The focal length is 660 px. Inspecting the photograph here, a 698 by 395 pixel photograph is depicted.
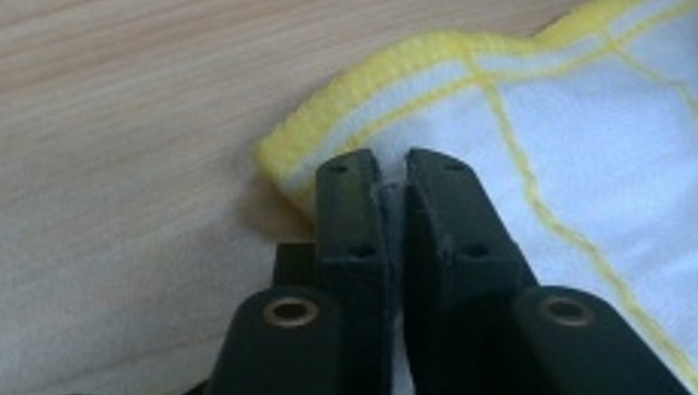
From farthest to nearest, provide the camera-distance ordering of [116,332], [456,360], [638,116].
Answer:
[638,116] → [116,332] → [456,360]

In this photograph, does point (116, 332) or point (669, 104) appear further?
point (669, 104)

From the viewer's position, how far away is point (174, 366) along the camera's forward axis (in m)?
0.098

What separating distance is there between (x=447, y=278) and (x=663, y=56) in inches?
3.76

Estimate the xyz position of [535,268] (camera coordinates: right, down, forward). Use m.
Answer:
(0.028, 0.011, 0.100)

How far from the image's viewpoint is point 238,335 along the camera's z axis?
67 mm

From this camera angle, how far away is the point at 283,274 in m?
0.084

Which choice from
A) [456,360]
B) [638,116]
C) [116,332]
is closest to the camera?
[456,360]

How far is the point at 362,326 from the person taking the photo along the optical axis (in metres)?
0.077

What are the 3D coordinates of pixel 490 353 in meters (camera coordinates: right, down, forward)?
(0.016, 0.018, 0.076)

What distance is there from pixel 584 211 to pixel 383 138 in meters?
0.035

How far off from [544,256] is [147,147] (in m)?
0.068

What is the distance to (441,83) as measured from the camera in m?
0.108

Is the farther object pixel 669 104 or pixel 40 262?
pixel 669 104

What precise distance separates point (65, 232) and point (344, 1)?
74mm

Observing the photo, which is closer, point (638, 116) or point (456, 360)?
point (456, 360)

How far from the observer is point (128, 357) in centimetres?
9.6

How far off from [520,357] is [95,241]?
6.8 centimetres

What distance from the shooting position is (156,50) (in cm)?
12.2

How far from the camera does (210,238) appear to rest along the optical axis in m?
0.108

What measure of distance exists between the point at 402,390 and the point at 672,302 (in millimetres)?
45

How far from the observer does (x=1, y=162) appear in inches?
4.13

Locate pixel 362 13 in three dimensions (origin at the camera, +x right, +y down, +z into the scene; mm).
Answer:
(3, -39, 138)
